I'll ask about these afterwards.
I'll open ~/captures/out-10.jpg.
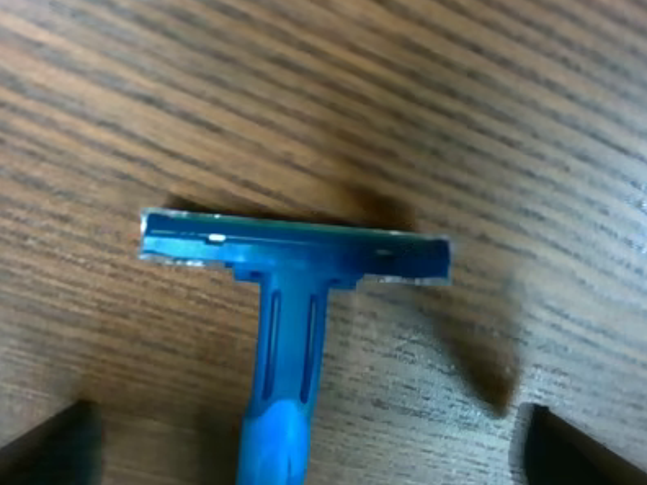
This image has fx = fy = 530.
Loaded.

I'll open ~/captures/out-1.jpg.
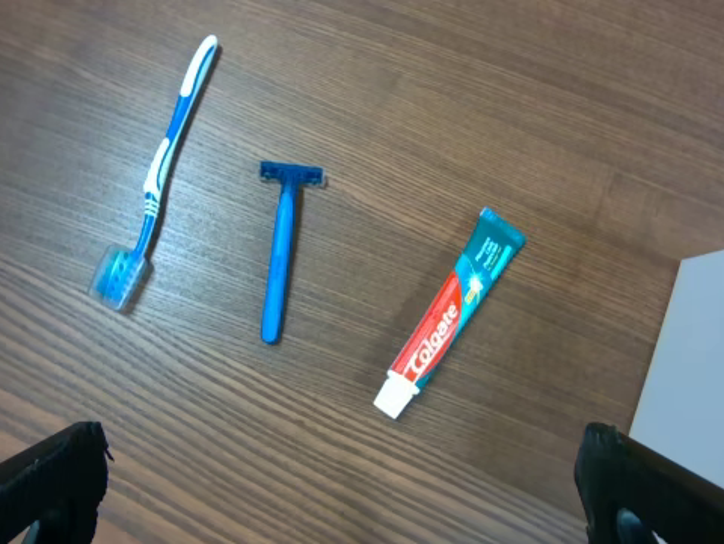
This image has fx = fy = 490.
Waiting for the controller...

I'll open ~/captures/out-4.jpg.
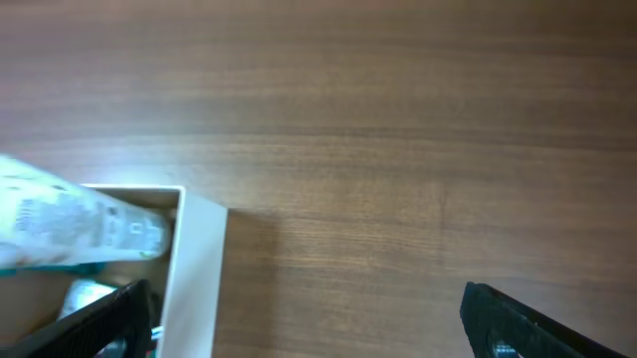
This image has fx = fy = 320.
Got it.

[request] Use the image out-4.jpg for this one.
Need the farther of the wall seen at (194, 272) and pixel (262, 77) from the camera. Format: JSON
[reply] {"result": "pixel (262, 77)"}
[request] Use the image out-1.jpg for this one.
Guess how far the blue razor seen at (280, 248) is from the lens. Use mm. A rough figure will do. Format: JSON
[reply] {"result_mm": 297}
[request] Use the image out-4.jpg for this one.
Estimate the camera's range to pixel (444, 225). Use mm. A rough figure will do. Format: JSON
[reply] {"result_mm": 342}
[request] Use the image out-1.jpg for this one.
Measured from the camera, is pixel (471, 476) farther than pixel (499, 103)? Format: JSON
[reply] {"result": false}
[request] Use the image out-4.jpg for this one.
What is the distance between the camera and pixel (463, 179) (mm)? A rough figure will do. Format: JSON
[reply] {"result_mm": 353}
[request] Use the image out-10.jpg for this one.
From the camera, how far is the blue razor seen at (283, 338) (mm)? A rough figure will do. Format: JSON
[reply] {"result_mm": 73}
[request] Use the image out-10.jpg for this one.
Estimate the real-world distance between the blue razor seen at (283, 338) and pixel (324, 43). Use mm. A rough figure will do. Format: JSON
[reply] {"result_mm": 39}
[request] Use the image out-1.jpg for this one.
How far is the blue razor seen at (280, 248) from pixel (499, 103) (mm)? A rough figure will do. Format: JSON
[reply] {"result_mm": 185}
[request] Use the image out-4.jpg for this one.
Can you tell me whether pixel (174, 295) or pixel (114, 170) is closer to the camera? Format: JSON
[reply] {"result": "pixel (174, 295)"}
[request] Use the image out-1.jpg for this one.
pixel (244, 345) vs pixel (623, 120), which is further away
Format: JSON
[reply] {"result": "pixel (623, 120)"}
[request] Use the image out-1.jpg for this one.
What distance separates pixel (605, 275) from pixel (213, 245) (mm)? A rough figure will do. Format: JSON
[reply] {"result_mm": 258}
